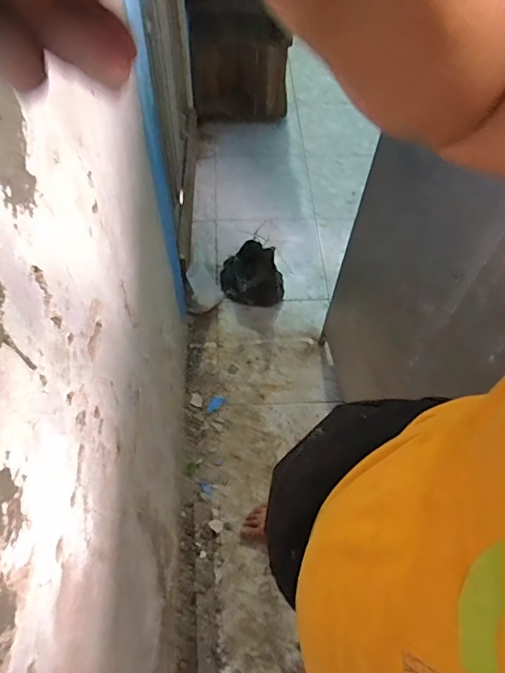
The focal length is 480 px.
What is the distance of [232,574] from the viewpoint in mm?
1237

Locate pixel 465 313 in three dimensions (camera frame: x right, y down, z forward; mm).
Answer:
(328, -35, 741)

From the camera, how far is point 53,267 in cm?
41.4

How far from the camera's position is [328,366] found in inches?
60.66

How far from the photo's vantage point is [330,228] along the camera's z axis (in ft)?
6.02

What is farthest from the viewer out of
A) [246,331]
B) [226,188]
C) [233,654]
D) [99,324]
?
[226,188]

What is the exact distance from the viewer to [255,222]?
1.91m

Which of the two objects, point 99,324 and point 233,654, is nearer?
point 99,324

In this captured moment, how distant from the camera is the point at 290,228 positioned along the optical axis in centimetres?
185.7

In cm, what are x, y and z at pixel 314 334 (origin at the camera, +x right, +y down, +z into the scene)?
(21.0, -0.5, 162.8)

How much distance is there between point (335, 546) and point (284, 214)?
1.73 m

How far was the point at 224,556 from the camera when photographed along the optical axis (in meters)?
1.25

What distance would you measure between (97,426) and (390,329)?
2.298 feet

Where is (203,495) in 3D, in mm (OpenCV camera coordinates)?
(-136, 439, 1333)

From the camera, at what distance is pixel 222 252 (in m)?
1.86

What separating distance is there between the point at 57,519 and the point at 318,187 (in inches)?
68.89

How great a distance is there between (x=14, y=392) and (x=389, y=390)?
837mm

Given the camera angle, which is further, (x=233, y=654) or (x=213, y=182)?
(x=213, y=182)

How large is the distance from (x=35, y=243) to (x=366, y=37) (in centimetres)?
28.8

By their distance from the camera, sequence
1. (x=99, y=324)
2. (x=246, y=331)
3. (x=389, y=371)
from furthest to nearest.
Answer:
(x=246, y=331), (x=389, y=371), (x=99, y=324)

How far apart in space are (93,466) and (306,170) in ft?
5.44

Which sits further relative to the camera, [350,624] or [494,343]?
[494,343]

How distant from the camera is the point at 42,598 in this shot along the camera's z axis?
15.03 inches
